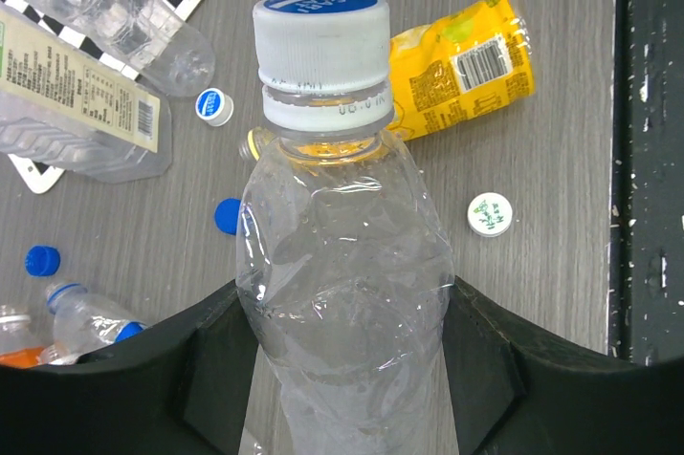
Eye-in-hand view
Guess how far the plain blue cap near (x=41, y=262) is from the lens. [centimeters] around 39.8 cm
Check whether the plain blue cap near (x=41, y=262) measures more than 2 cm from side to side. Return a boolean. true
